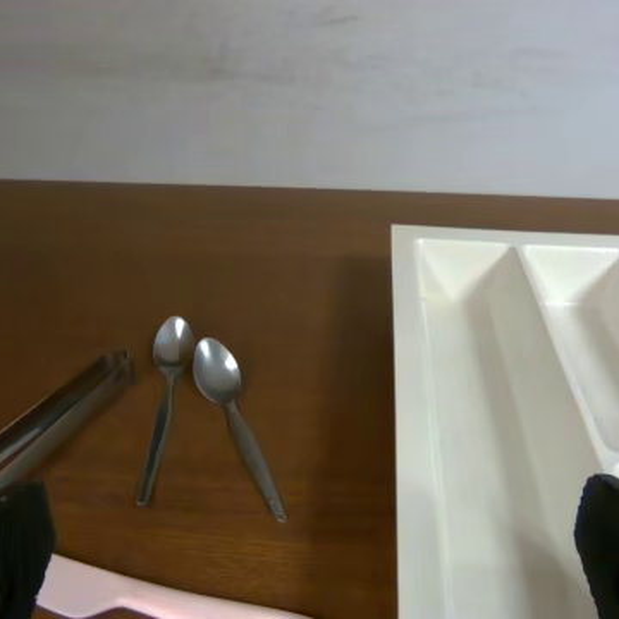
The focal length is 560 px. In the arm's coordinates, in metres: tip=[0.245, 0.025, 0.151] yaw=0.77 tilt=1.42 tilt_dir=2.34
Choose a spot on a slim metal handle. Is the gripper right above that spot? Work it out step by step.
Slim metal handle: at (245, 441)
Going straight down, the gripper lands: below the image
Error right in the image ≈ -0.039 m
Error up in the image ≈ 0.163 m
Image right, in the arm's axes = (cos(yaw), sin(yaw)) = (cos(0.77), sin(0.77)) = (0.718, 0.696)
Image up, in the arm's axes = (-sin(yaw), cos(yaw)) = (-0.696, 0.718)
Move = error right × image right + error up × image up = -0.039 × (0.718, 0.696) + 0.163 × (-0.696, 0.718) = (-0.141, 0.090) m
Target = tip + move = (0.245, 0.025) + (-0.141, 0.090) = (0.104, 0.115) m
Distance to move = √((-0.141)² + 0.090²) = 0.167 m
Lined up (within 0.02 m)? 0.167 ≥ 0.02, so no
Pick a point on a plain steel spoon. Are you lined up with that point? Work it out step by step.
Plain steel spoon: at (215, 361)
Going straight down, the gripper lands: below the image
Error right in the image ≈ -0.061 m
Error up in the image ≈ 0.208 m
Image right, in the arm's axes = (cos(yaw), sin(yaw)) = (cos(0.77), sin(0.77)) = (0.718, 0.696)
Image up, in the arm's axes = (-sin(yaw), cos(yaw)) = (-0.696, 0.718)
Move = error right × image right + error up × image up = -0.061 × (0.718, 0.696) + 0.208 × (-0.696, 0.718) = (-0.189, 0.107) m
Target = tip + move = (0.245, 0.025) + (-0.189, 0.107) = (0.056, 0.132) m
Distance to move = √((-0.189)² + 0.107²) = 0.217 m
Lined up (within 0.02 m)? 0.217 ≥ 0.02, so no
